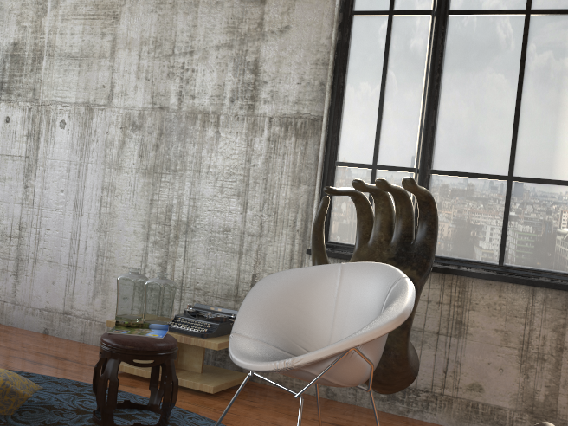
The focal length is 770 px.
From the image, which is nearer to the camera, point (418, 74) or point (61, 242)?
point (418, 74)

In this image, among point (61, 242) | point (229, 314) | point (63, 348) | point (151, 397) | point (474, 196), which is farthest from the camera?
point (61, 242)

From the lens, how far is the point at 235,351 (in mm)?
3493

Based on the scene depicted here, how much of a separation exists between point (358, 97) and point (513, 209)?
4.18ft

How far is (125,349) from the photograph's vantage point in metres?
4.03

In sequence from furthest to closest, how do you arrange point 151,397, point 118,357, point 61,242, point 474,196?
point 61,242 → point 474,196 → point 151,397 → point 118,357

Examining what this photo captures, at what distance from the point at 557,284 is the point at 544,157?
2.56ft

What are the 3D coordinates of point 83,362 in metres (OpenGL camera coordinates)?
(-1.41, -1.05, -5.41)

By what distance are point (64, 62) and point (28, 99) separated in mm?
465

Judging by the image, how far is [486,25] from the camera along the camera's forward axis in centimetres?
484

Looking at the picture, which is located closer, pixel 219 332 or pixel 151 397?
pixel 151 397

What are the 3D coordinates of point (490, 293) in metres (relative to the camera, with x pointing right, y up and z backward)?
(1.26, -0.49, -4.68)

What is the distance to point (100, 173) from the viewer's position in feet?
19.7

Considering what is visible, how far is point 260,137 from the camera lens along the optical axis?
5397 mm

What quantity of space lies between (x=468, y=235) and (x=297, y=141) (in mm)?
1316

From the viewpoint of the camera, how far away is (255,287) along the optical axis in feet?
13.1

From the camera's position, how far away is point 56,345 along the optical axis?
583 cm

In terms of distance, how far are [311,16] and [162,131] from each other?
1419mm

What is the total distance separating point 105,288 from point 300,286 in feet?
8.17

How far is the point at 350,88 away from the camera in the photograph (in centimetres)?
522

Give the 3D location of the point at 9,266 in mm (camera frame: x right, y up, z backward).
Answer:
(-2272, -441, -6382)

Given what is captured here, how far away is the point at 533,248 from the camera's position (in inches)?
184
